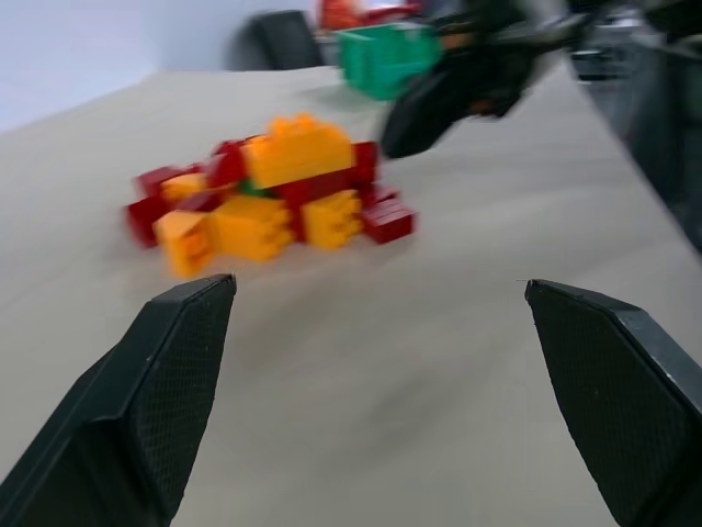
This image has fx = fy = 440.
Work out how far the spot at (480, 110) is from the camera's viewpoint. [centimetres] 24.8 centimetres
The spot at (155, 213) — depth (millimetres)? 294 millimetres
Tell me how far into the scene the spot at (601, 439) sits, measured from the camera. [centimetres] 7.3 centimetres
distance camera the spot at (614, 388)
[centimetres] 7.0 centimetres
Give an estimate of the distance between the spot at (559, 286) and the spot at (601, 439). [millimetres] 32 millimetres
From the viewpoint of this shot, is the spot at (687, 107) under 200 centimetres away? yes
